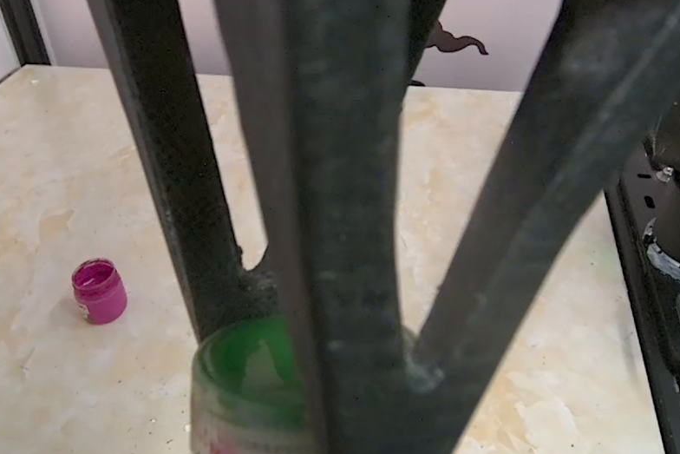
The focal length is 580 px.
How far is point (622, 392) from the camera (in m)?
0.356
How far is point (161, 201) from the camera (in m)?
0.088
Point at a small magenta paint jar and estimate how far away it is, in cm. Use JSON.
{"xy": [98, 286], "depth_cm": 41.0}
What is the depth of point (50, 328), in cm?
42.3
